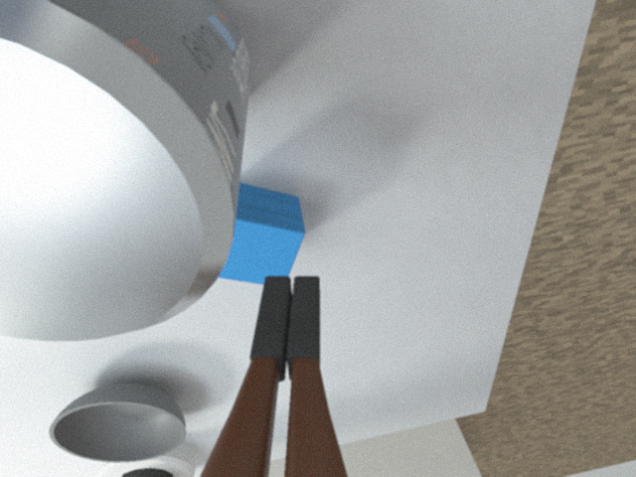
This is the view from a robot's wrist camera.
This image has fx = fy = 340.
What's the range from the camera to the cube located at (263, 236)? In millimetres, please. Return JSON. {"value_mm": 164}
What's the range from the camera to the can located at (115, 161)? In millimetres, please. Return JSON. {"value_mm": 40}
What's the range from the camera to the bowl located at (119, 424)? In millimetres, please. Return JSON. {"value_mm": 296}
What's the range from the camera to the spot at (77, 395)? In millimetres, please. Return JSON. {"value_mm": 275}
